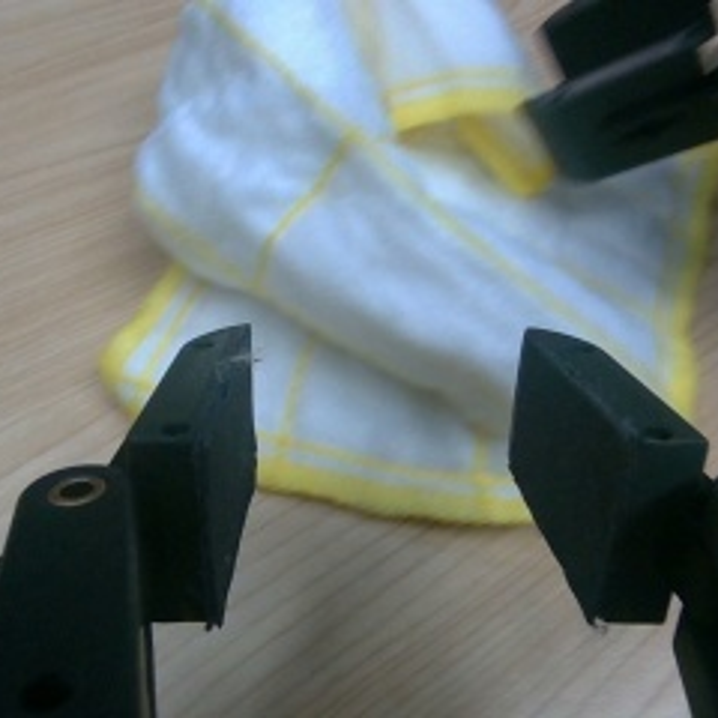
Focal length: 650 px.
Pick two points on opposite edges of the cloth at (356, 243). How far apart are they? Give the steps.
Actual span ~ 14.8 cm
Edges: (139, 205), (689, 303)
Span in pixels = sqrt((689 - 139)**2 + (303 - 205)**2) = 559 px
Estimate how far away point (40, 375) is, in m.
0.164
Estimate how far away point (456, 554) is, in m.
0.141
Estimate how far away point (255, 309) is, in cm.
17.5
